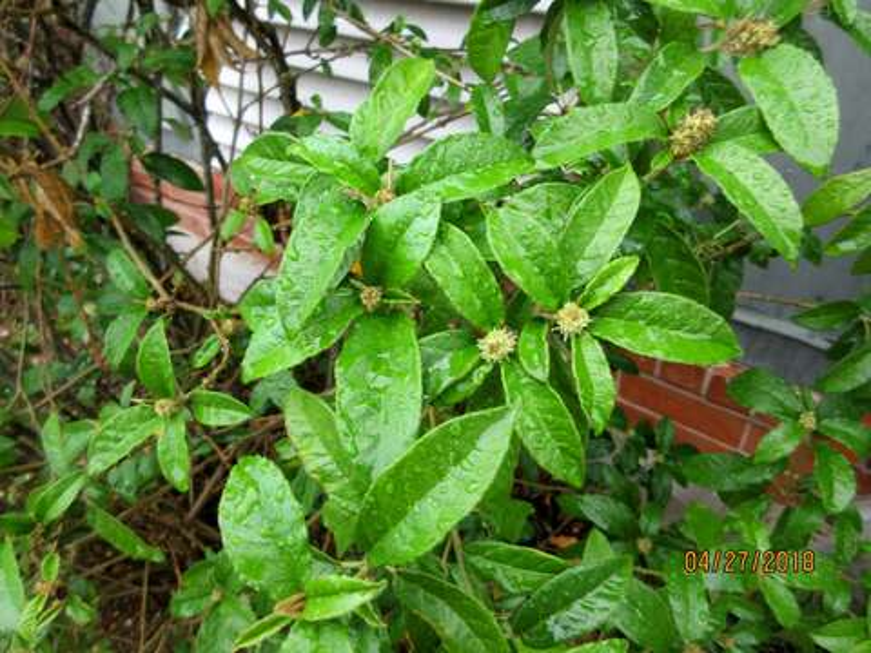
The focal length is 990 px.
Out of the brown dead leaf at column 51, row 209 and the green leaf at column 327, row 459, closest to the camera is the green leaf.
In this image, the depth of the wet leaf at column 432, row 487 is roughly 380 millimeters.
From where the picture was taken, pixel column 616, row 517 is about 619 millimeters away.
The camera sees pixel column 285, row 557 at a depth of 388 millimeters.
